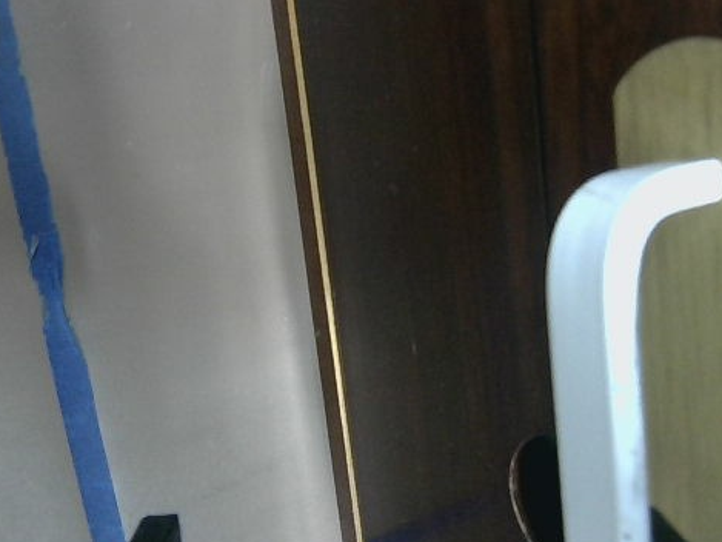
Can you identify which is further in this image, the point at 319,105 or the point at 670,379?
the point at 319,105

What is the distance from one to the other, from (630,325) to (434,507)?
12.5cm

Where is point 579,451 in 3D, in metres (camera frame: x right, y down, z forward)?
(0.037, 0.031, 0.123)

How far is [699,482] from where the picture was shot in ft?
0.47

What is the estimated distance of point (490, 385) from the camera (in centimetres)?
19.2

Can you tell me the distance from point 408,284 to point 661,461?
0.09 meters

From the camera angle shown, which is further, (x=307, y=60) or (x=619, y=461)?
(x=307, y=60)

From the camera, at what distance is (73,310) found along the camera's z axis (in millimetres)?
216

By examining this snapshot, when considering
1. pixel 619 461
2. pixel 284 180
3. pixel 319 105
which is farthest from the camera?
pixel 284 180

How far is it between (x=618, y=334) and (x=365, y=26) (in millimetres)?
127

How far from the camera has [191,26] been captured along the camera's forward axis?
0.757ft

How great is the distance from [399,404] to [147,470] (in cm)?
8.6

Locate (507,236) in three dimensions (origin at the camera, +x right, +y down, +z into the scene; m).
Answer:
(0.036, -0.009, 0.177)

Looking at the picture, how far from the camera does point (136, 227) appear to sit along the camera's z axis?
0.739 ft

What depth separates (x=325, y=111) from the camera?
23.1 centimetres

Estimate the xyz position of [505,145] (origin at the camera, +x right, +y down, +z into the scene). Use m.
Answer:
(0.035, -0.030, 0.172)

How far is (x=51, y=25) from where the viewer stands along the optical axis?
207 mm

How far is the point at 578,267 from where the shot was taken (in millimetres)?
118

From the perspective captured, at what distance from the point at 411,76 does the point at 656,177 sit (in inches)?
3.57

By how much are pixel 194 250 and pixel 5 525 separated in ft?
0.33

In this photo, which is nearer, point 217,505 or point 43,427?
point 43,427

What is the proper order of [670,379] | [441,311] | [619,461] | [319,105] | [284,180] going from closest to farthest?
[619,461]
[670,379]
[441,311]
[319,105]
[284,180]

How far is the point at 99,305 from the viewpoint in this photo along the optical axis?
0.723 feet
